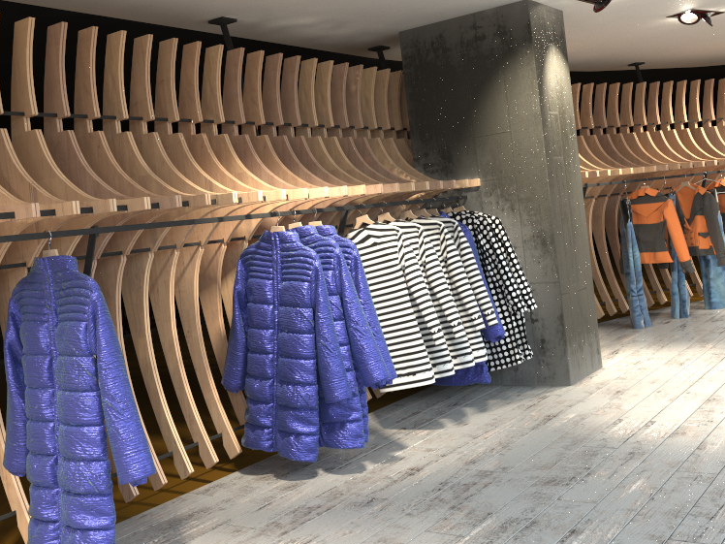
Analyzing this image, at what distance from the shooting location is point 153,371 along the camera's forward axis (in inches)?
188

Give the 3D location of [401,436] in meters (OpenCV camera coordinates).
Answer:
(0.24, 1.00, 5.32)

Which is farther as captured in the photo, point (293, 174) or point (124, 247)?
point (293, 174)

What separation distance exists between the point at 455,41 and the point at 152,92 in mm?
3880

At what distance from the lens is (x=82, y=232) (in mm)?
3732

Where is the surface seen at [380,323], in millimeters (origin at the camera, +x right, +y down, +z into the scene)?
(112, 314, 5326)

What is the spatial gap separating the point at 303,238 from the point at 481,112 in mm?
2186

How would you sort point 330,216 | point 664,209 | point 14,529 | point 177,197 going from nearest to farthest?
point 177,197
point 14,529
point 330,216
point 664,209

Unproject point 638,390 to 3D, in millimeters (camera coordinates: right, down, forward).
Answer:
(1851, 793, 5752)

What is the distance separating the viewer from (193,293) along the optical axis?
199 inches

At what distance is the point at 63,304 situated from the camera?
353 cm

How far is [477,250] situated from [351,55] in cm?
293

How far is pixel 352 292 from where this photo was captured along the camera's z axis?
463 centimetres

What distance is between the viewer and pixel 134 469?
11.2 feet

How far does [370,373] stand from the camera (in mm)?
4594

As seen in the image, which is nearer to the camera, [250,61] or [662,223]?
[250,61]

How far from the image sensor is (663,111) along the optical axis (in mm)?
9567

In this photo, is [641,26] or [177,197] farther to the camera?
[641,26]

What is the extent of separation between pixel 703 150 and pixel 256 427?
6.93 metres

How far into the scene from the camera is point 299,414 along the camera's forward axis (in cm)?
464

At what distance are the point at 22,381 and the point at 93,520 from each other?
28.3 inches

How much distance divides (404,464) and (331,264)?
1.16 metres

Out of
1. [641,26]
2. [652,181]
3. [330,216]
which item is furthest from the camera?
[652,181]
